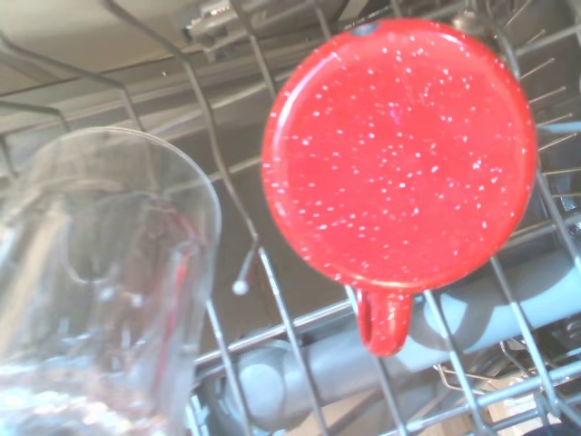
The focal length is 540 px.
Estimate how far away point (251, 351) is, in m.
0.262
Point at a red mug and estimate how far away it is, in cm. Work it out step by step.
Position in the image: (399, 154)
Endpoints: (300, 256), (496, 58)
Size in the image = sqrt((496 - 300)^2 + (256 - 58)^2) = 279 px
Physical size ≈ 8.0 cm
Distance = focal length * physical size / size in the image = 540 * 8.0 / 279 = 15.5 cm
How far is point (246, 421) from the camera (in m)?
0.251
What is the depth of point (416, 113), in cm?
15.7
